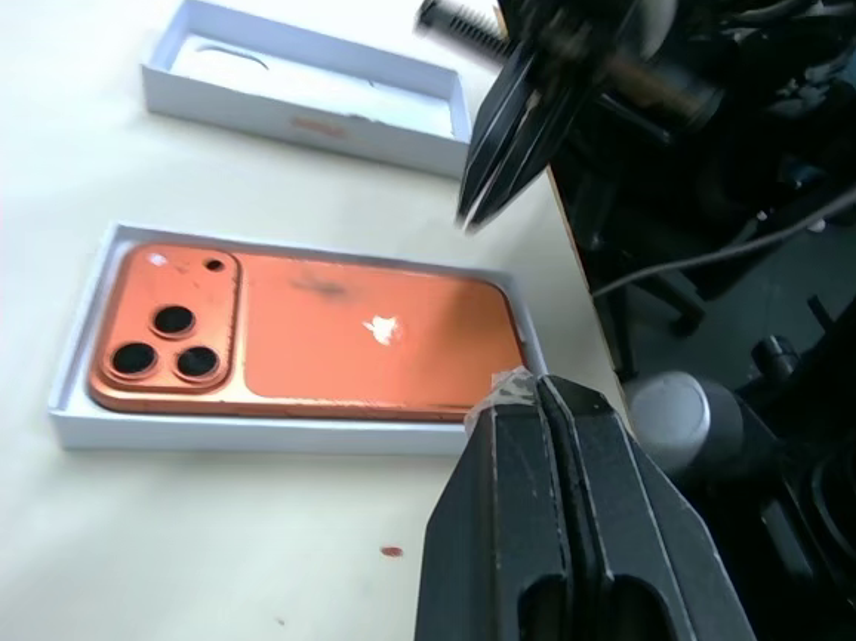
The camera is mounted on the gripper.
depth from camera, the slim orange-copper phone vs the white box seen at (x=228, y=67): closer
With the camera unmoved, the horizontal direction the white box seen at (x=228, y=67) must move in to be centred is right.
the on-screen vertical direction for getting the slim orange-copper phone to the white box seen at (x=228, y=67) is up
